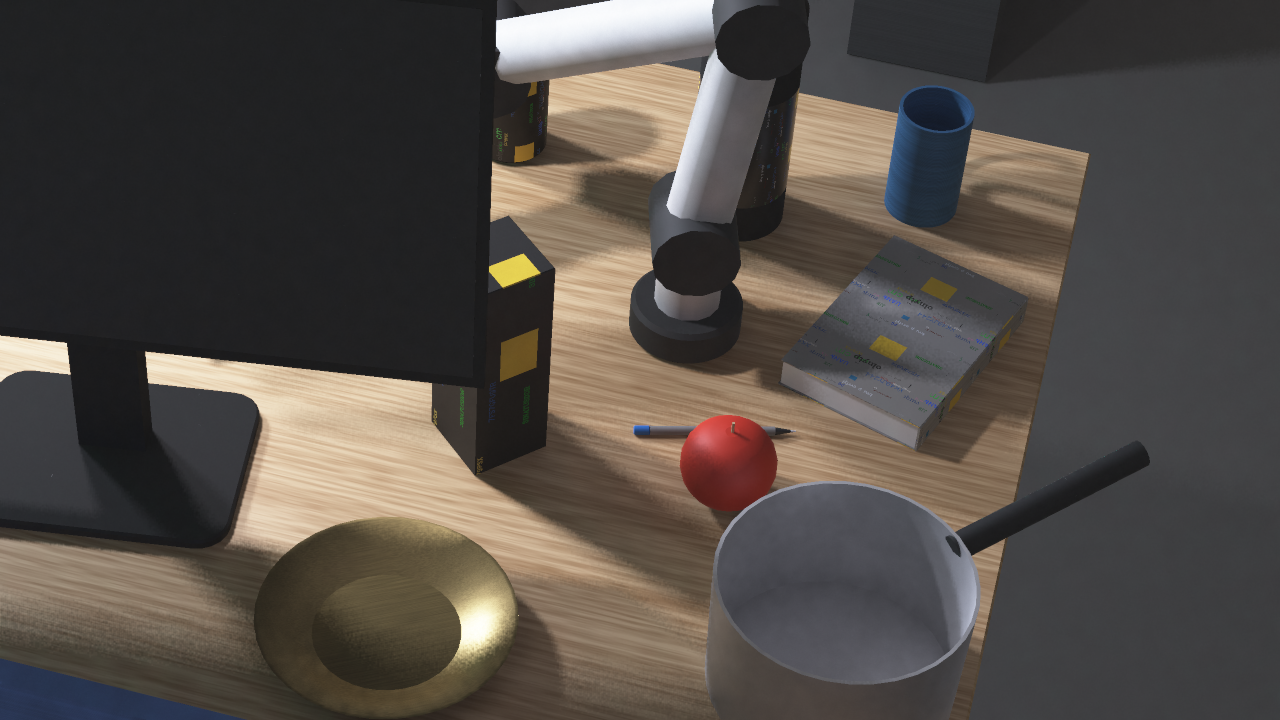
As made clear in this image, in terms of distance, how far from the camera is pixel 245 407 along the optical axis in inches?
88.85

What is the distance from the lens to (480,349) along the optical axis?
6.840 ft

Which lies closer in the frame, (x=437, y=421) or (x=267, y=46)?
(x=267, y=46)

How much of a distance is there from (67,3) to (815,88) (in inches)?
90.02

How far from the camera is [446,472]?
2232 millimetres

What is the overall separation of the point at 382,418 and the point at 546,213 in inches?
11.73

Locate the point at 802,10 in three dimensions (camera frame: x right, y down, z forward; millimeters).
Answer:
(126, -270, 2105)

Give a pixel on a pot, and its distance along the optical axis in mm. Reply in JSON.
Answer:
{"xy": [859, 597], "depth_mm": 2158}

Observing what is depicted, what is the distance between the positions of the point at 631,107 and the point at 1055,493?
0.692 metres

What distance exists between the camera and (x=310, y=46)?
189.4 centimetres

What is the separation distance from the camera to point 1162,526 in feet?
11.401

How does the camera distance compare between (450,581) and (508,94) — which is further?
(508,94)

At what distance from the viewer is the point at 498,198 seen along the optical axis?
2479mm

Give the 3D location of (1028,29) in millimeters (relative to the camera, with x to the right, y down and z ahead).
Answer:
(601, -511, 4208)

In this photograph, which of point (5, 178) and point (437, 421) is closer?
point (5, 178)

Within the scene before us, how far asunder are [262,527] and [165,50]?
443mm

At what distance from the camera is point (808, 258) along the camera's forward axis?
2.447m

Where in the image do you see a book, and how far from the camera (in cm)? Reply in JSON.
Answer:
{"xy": [903, 342], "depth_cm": 233.4}

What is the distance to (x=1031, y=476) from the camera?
11.562 ft
